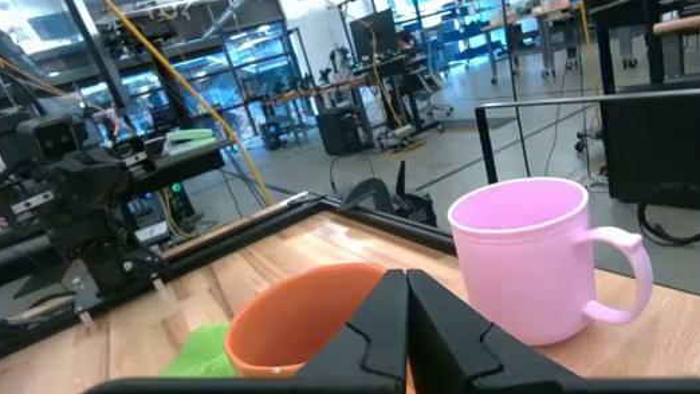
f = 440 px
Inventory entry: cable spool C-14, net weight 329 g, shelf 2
Distance from camera: which is greater, the surface at (x=526, y=221) or the surface at (x=529, y=296)? -> The surface at (x=526, y=221)
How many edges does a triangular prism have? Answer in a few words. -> Nine edges
depth of the surface at (x=480, y=74) -> ~4659 millimeters
Tell me how far it is between the orange mug at (x=303, y=322) and the surface at (x=480, y=74). -> ~4846 millimeters
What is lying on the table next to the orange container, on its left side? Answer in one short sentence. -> A bright green piece of material is lying on the table to the left of the orange container.
For the surface at (x=36, y=272) and the orange mug at (x=303, y=322), which is farther from the camera? -> The surface at (x=36, y=272)
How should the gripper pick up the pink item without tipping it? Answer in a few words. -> Grip the handle or rim, keep upright
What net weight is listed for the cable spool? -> 329 g
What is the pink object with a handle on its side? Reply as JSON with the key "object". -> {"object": "mug"}
